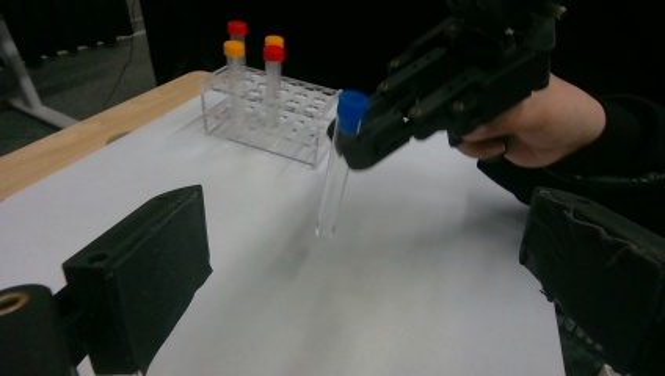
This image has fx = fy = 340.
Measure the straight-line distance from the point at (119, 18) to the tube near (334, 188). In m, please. Straight line: 2.628 m.
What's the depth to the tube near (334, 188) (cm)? It's roughly 21.9 cm from the lens.
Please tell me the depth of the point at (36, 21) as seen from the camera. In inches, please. The camera is 70.3 in from the point at (36, 21).
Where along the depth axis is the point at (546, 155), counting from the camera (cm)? 25.9 cm from the camera.
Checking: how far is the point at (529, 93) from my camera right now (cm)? Maybe 19.3 cm.
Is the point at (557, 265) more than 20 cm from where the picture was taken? Nope.
